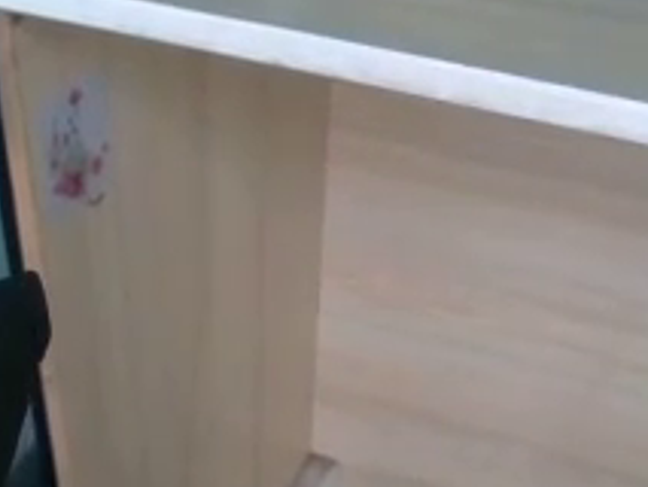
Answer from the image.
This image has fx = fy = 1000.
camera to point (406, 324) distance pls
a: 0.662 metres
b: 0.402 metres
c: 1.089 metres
c
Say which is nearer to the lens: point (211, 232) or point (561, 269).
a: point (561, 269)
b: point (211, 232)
b
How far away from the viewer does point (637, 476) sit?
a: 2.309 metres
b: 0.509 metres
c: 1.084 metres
c
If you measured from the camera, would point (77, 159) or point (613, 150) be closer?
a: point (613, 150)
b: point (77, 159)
b
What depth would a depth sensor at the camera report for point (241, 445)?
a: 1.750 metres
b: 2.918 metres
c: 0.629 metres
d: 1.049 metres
d
